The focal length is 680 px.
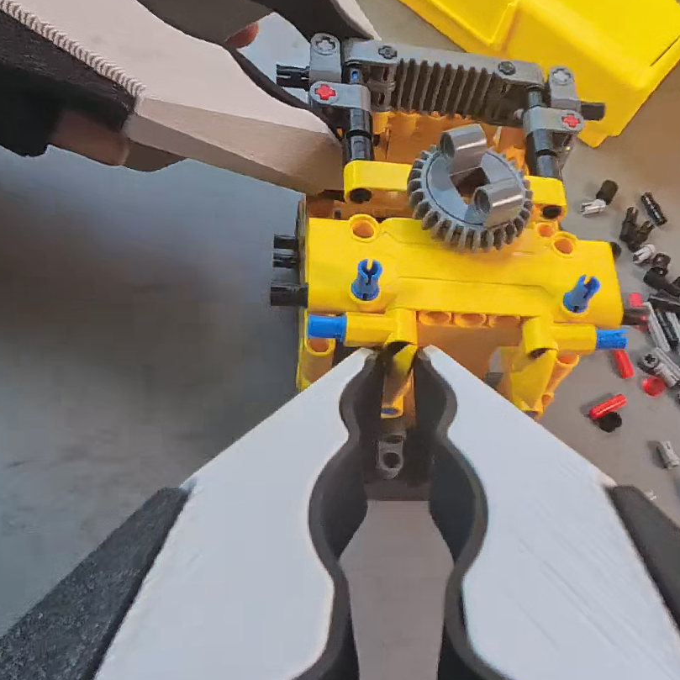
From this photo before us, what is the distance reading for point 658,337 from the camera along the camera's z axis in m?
0.266

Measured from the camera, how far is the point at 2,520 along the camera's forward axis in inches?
8.16

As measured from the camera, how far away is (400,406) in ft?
0.544

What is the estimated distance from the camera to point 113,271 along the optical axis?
25.4 cm

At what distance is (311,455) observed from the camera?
100mm
